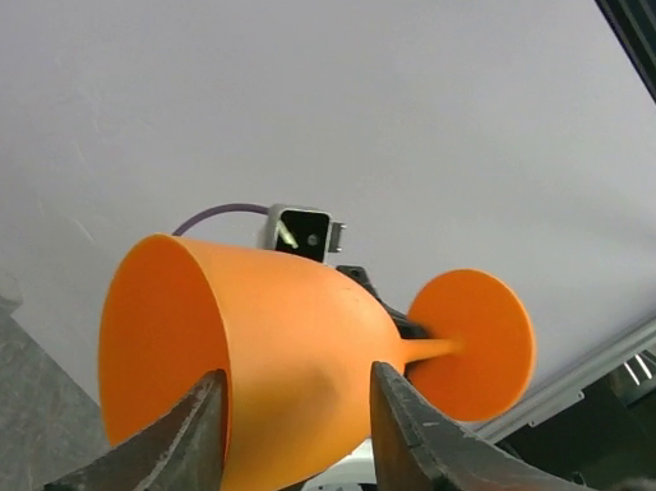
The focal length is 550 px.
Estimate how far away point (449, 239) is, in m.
0.82
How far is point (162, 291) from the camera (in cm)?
18.1
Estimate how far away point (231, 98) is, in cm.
77.3
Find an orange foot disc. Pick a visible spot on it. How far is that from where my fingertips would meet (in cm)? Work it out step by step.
Where the fingertips would meet: at (305, 369), depth ≈ 14.9 cm
Orange foot disc: at (467, 307), depth ≈ 26.7 cm
Ahead = object depth - fingertip depth = 26.7 - 14.9 = 11.8 cm
Right of the fingertips ≈ 7.7 cm
Down from the fingertips ≈ -1.5 cm
Distance = √(ahead² + right² + down²) = √(11.8² + 7.7² + (-1.5)²) = 14.2 cm
